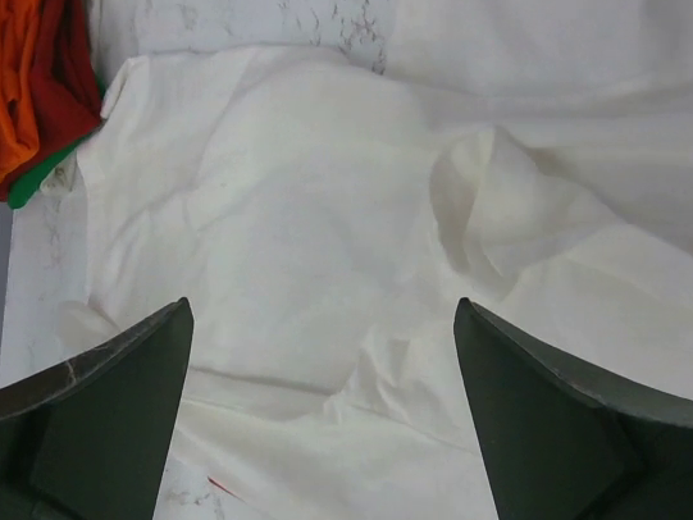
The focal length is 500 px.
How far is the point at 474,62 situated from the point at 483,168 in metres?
0.061

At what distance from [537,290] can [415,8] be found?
181mm

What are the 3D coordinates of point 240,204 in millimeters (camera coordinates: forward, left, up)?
(390, 84, 44)

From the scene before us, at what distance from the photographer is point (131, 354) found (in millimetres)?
104

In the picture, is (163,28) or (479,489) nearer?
(479,489)

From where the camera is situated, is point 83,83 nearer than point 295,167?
No

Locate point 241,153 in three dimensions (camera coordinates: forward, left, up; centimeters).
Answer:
(38.7, 8.2, 8.4)

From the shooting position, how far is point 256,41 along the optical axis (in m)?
0.375

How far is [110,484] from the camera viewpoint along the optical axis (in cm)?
9.4

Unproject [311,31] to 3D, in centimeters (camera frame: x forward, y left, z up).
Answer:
(34.4, 2.4, 16.0)

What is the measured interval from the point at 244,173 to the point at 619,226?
259 mm

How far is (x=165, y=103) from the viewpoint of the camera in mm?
438

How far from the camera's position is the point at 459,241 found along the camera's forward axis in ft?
0.955

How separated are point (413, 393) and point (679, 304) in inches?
5.88

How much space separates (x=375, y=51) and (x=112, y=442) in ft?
0.936

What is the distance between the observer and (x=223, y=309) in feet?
1.327

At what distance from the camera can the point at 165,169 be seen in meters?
0.442

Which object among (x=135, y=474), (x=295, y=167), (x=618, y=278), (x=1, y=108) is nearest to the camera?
(x=135, y=474)

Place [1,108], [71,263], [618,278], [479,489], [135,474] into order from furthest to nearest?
[71,263], [1,108], [479,489], [618,278], [135,474]

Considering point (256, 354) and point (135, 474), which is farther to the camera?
point (256, 354)

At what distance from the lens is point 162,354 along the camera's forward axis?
4.79 inches

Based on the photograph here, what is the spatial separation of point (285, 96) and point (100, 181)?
0.256 m

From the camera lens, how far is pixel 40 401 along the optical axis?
78 mm
